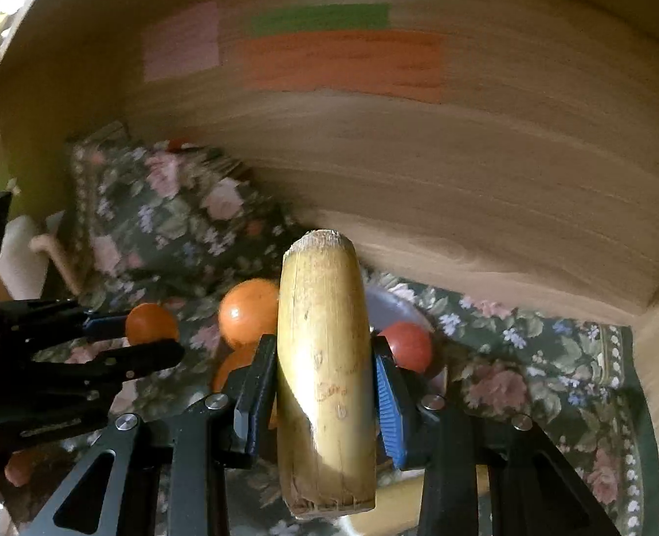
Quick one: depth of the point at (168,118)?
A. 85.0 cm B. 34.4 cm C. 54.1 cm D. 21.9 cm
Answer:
B
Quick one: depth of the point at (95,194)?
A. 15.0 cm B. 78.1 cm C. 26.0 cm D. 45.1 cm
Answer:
C
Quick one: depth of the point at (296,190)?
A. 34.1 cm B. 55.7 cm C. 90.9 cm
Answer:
A
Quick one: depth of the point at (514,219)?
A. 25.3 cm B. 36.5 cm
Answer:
A
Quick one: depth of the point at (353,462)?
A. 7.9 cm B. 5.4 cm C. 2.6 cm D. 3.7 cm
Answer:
A
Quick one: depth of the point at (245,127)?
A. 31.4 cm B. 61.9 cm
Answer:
A
